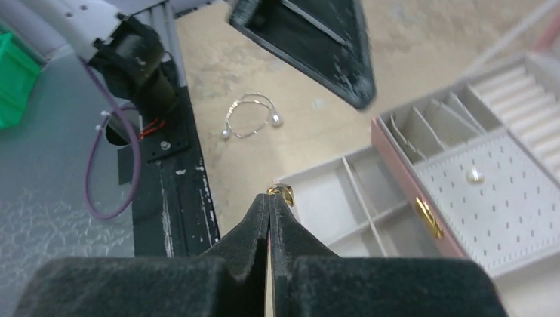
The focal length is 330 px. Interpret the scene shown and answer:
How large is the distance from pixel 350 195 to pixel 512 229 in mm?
157

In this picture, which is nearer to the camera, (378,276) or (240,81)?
(378,276)

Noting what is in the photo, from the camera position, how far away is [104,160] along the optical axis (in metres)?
0.49

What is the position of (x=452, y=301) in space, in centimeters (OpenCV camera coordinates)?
(1.7, 1.4, 3.1)

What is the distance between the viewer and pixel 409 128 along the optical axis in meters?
0.35

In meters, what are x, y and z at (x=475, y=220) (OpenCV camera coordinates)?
(0.163, 0.052, 0.274)

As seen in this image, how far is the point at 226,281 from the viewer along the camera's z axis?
38mm

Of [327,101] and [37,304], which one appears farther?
[327,101]

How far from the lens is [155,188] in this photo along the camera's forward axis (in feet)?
1.47

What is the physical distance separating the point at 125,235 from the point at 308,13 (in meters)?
0.38

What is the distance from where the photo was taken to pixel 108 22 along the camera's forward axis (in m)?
0.39

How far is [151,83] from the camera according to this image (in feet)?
1.50

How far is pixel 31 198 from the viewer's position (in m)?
0.49

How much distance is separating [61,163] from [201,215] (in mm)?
274

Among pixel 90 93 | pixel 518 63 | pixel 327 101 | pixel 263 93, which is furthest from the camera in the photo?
pixel 90 93

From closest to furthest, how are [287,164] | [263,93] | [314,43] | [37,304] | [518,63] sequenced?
[37,304] → [314,43] → [518,63] → [287,164] → [263,93]

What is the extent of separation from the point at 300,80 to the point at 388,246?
0.896 ft

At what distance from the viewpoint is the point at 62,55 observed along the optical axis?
2.197 feet

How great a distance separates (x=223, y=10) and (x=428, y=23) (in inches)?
14.51

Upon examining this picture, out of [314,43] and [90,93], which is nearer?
[314,43]

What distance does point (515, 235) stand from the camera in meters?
0.26

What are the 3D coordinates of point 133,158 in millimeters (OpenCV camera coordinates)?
(-218, 0, 482)

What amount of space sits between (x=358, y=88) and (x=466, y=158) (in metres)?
0.18
